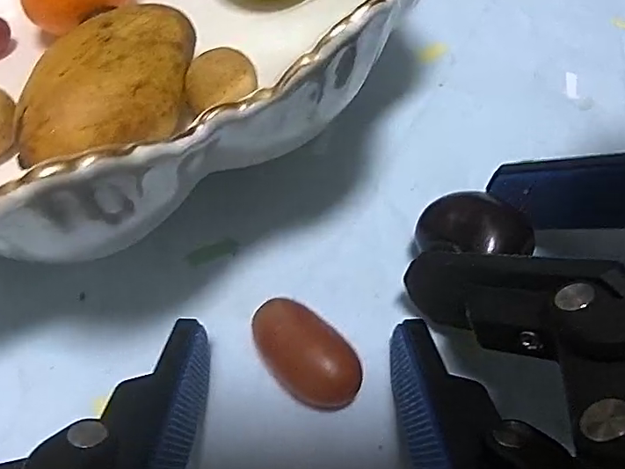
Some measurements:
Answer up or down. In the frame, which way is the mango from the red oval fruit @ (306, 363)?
up
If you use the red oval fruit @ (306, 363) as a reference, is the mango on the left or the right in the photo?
left
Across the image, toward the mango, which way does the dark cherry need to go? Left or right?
left
